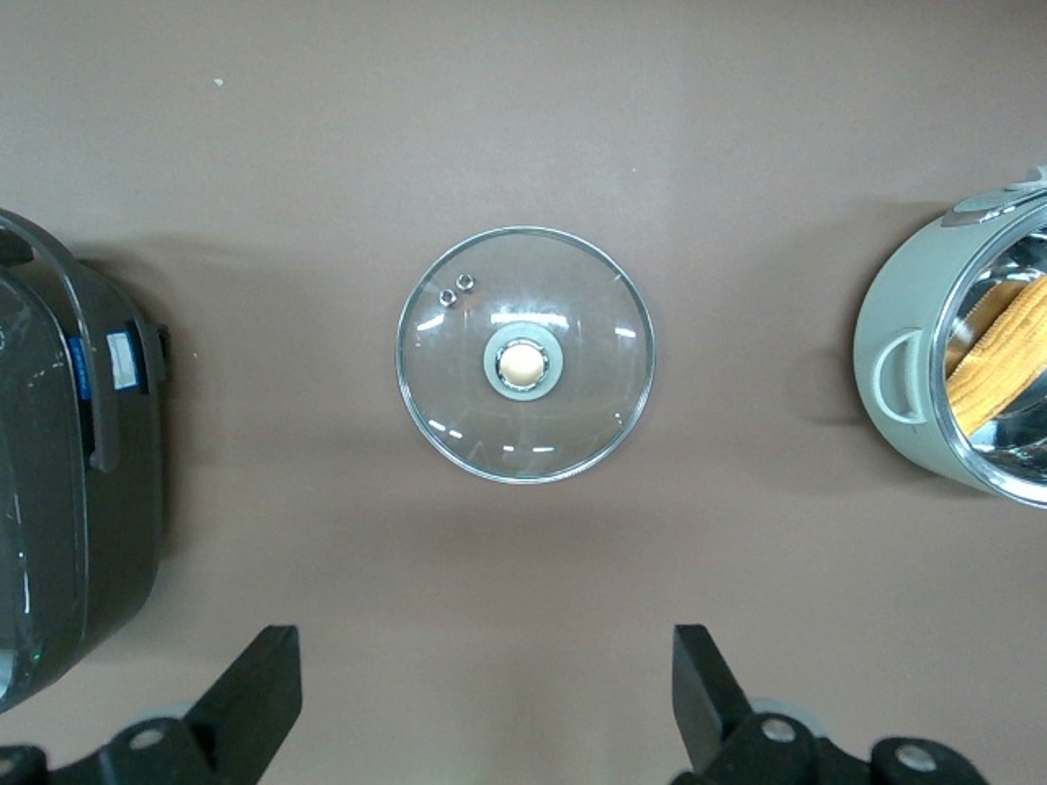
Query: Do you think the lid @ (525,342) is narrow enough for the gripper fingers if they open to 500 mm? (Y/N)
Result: Y.
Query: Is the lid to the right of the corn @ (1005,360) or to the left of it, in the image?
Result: Left.
